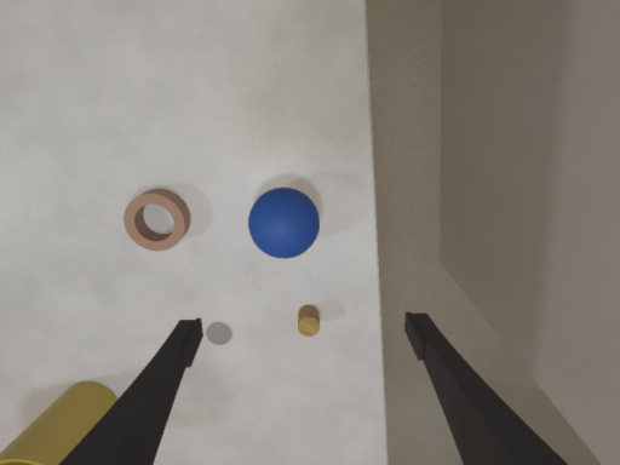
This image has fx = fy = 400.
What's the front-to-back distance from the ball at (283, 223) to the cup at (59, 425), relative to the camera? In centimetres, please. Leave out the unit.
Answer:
4.9
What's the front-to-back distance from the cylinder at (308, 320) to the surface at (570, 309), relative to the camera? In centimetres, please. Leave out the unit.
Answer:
26.6
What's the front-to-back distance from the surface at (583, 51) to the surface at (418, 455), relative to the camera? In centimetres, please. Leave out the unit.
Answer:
101.6
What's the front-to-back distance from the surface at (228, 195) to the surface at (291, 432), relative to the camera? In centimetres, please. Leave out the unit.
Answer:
8.5
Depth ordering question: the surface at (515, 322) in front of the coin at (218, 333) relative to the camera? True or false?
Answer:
false
